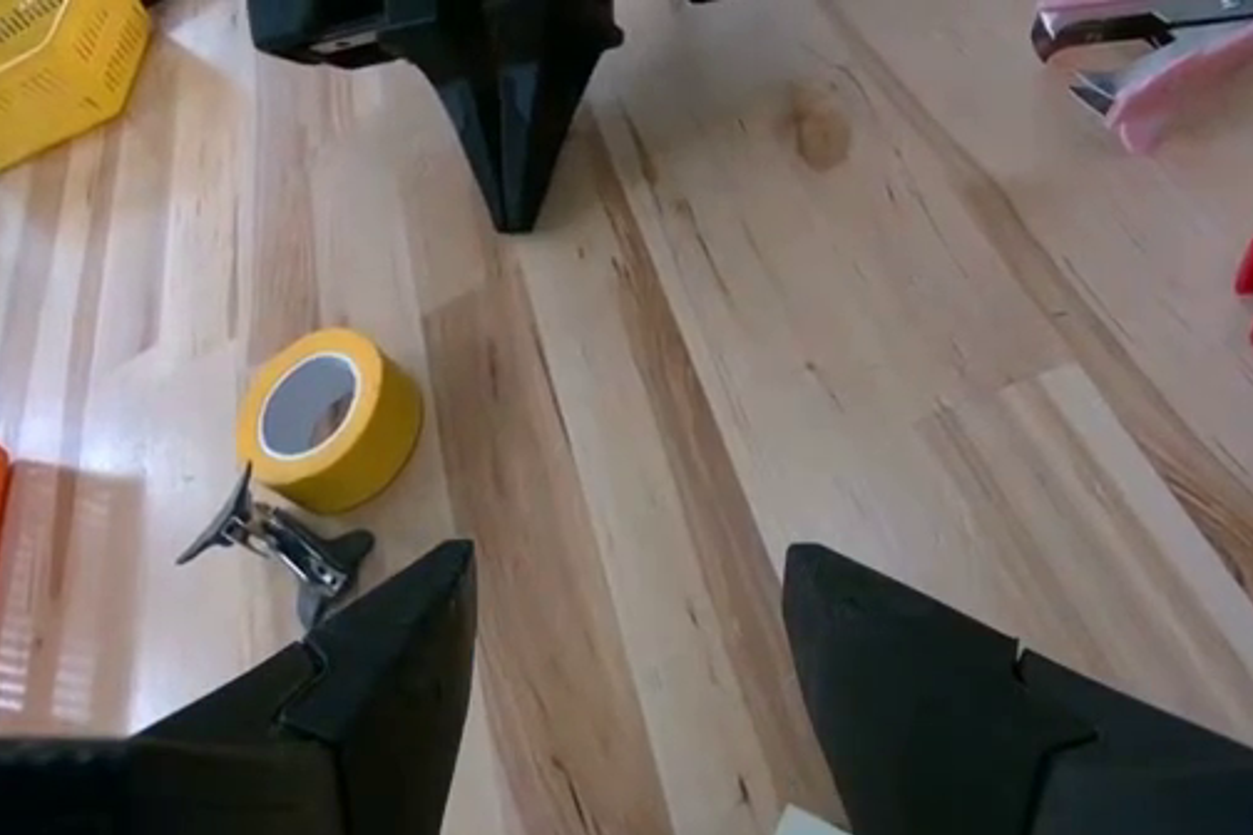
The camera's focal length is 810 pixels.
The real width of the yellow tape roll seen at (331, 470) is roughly 0.058 metres.
